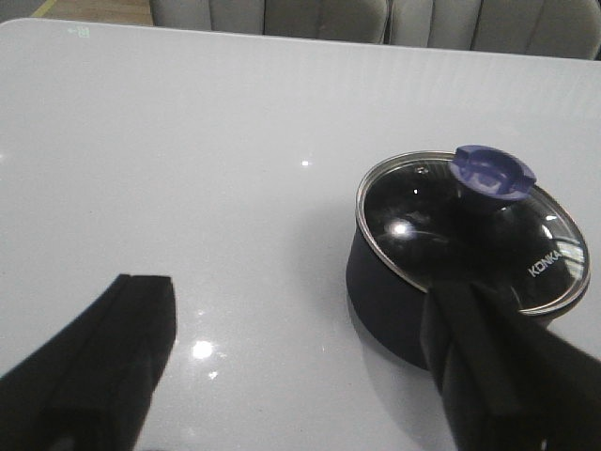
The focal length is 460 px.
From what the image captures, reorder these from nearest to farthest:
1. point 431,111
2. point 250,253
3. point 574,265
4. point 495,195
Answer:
point 495,195, point 574,265, point 250,253, point 431,111

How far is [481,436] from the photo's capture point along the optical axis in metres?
0.081

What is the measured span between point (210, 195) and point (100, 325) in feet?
1.299

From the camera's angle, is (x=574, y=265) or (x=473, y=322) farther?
(x=574, y=265)

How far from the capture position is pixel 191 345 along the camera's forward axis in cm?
35.3

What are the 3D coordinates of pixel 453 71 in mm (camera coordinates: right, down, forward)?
(252, -223, 771)

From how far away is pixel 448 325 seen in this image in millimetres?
96

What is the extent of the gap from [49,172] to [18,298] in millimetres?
160

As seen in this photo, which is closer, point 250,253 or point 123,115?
point 250,253

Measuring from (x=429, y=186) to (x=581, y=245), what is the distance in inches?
4.65

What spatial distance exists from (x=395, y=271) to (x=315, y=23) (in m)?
0.826

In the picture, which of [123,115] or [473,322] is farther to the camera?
[123,115]

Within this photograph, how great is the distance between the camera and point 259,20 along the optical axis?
1.024 m

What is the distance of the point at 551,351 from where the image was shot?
3.19 inches

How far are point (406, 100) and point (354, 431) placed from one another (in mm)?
492

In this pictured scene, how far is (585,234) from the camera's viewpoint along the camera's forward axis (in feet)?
1.637

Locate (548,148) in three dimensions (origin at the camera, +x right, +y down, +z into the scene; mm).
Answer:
(329, -77, 620)

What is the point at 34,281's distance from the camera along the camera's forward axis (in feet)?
1.248

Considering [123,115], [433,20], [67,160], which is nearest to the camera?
[67,160]

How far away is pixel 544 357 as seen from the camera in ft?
0.262

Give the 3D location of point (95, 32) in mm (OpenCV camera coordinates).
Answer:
(-320, -272, 729)

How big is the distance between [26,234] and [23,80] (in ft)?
0.947

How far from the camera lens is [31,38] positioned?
69.2 centimetres
